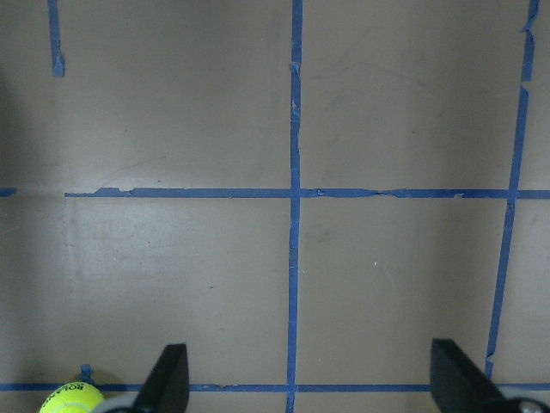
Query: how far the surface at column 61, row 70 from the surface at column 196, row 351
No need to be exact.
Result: Approximately 34 cm
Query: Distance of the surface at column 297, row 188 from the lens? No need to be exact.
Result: Approximately 43 cm
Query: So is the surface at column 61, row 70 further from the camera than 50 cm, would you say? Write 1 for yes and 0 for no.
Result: 0
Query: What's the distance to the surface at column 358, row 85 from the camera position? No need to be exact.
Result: Approximately 41 cm
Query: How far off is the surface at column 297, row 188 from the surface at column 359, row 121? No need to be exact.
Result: Approximately 10 cm
